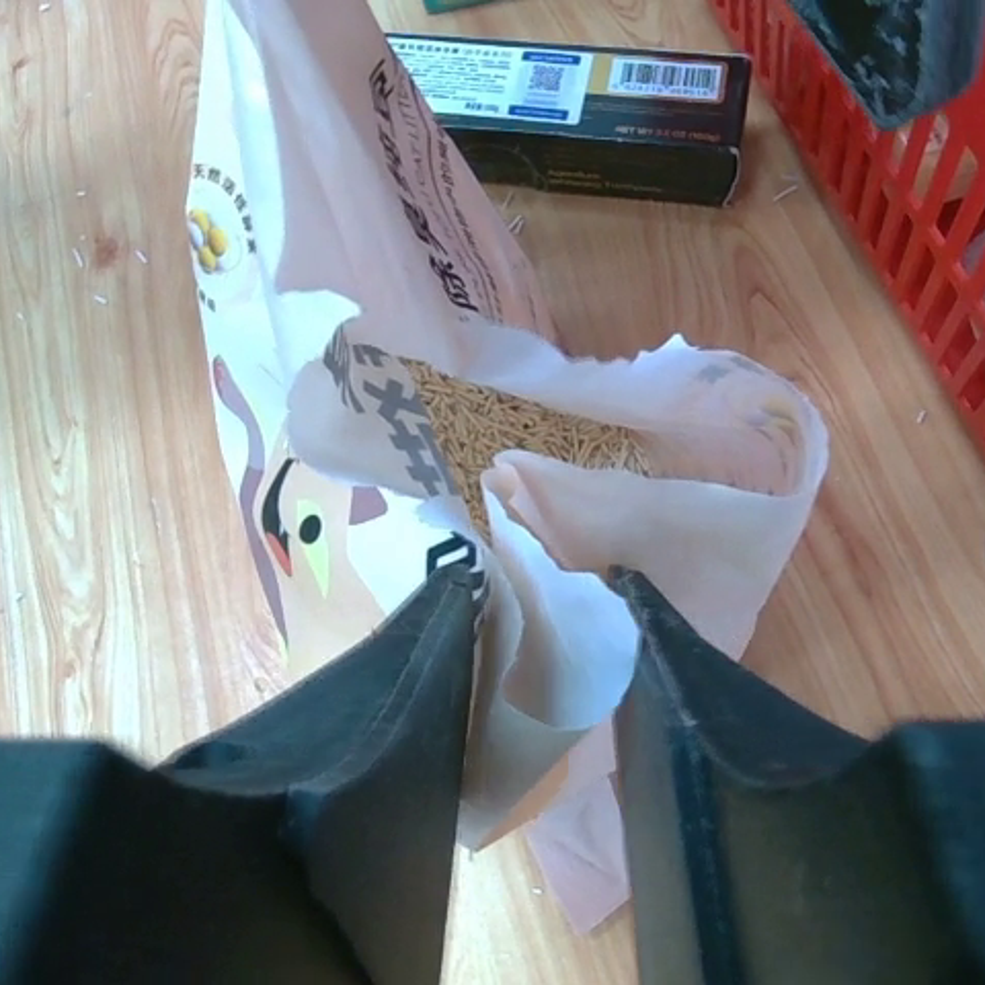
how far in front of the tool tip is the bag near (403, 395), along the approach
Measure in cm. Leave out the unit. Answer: 1.8
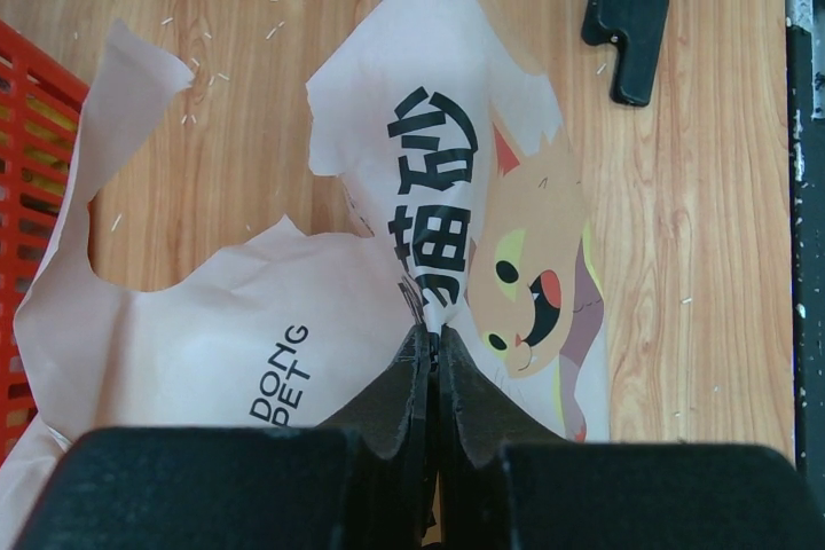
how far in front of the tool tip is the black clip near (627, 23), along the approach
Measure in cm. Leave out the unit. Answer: 20.6
